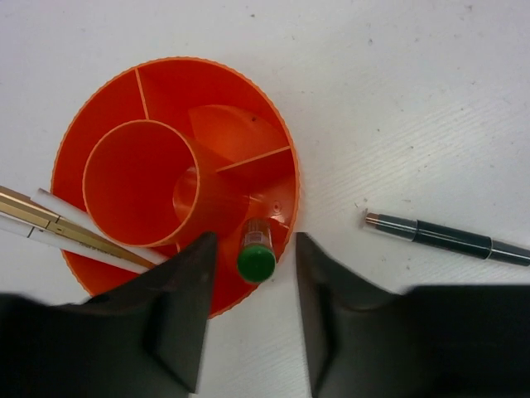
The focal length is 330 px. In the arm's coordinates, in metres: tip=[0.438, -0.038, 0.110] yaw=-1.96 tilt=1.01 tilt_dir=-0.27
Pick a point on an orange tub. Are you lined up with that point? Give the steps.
Orange tub: pixel (108, 91)
Spot straight below the gripper: (254, 238)
Gap right in the picture ≈ -0.090 m
Gap up in the picture ≈ 0.086 m
Picture right, in the arm's axes = (cos(yaw), sin(yaw)) = (cos(-1.96), sin(-1.96)) = (-0.379, -0.925)
Picture up, in the arm's axes = (-sin(yaw), cos(yaw)) = (0.925, -0.379)
Move = gap right × picture right + gap up × picture up = -0.090 × (-0.379, -0.925) + 0.086 × (0.925, -0.379) = (0.114, 0.051) m
Goal = tip + move = (0.438, -0.038) + (0.114, 0.051) = (0.552, 0.013) m
Length of the move = √(0.114² + 0.051²) = 0.125 m
Lined up (within 0.02 m)? 0.125 ≥ 0.02, so no
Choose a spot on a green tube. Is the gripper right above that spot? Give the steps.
Green tube: pixel (256, 260)
Spot straight below the gripper: (254, 238)
Gap right in the picture ≈ 0.004 m
Gap up in the picture ≈ -0.009 m
Picture right, in the arm's axes = (cos(yaw), sin(yaw)) = (cos(-1.96), sin(-1.96)) = (-0.379, -0.925)
Picture up, in the arm's axes = (-sin(yaw), cos(yaw)) = (0.925, -0.379)
Move = gap right × picture right + gap up × picture up = 0.004 × (-0.379, -0.925) + (-0.009) × (0.925, -0.379) = (-0.010, 0.000) m
Goal = tip + move = (0.438, -0.038) + (-0.010, 0.000) = (0.428, -0.038) m
Length of the move = √((-0.010)² + 0.000²) = 0.010 m
Lined up (within 0.02 m)? 0.010 < 0.02, so yes
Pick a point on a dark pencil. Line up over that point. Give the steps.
Dark pencil: pixel (447, 239)
Spot straight below the gripper: (254, 238)
Gap right in the picture ≈ 0.114 m
Gap up in the picture ≈ -0.001 m
Picture right, in the arm's axes = (cos(yaw), sin(yaw)) = (cos(-1.96), sin(-1.96)) = (-0.379, -0.925)
Picture up, in the arm's axes = (-sin(yaw), cos(yaw)) = (0.925, -0.379)
Move = gap right × picture right + gap up × picture up = 0.114 × (-0.379, -0.925) + (-0.001) × (0.925, -0.379) = (-0.044, -0.105) m
Goal = tip + move = (0.438, -0.038) + (-0.044, -0.105) = (0.394, -0.143) m
Length of the move = √((-0.044)² + (-0.105)²) = 0.114 m
Lined up to begin with (within 0.02 m)? 0.114 ≥ 0.02, so no
